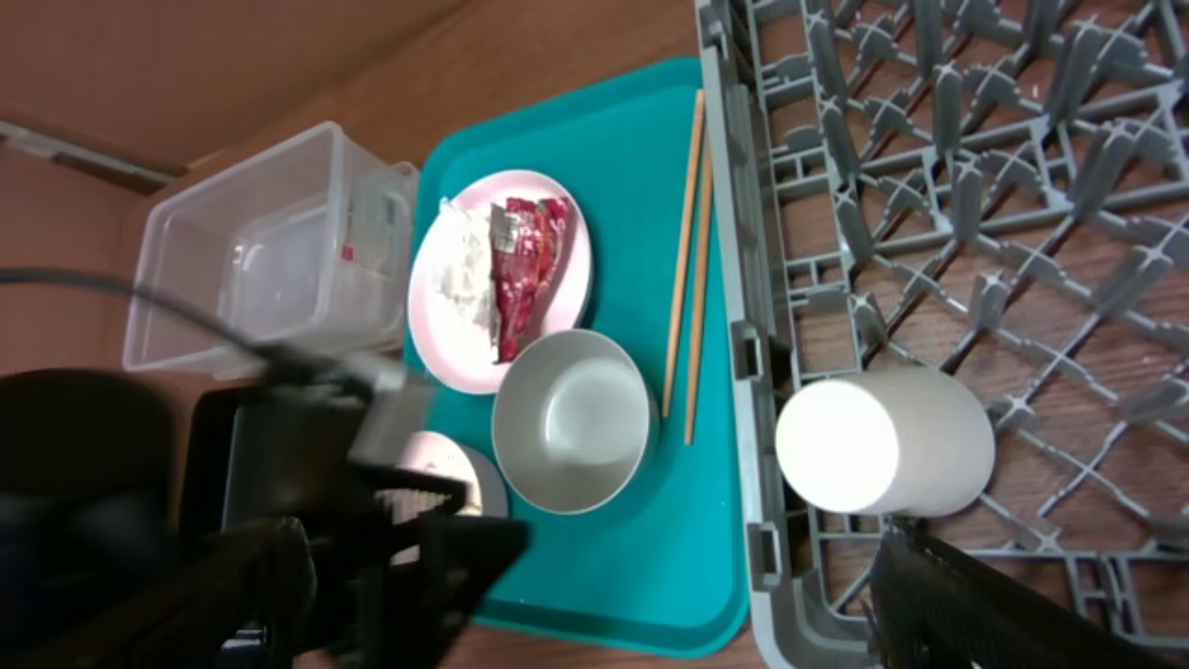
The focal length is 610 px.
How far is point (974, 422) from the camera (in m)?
0.271
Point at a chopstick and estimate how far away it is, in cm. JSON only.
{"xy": [688, 231], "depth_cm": 42.3}
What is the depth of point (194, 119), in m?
0.786
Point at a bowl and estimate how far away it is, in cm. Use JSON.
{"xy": [576, 407], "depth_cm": 43.9}
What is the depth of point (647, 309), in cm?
43.3
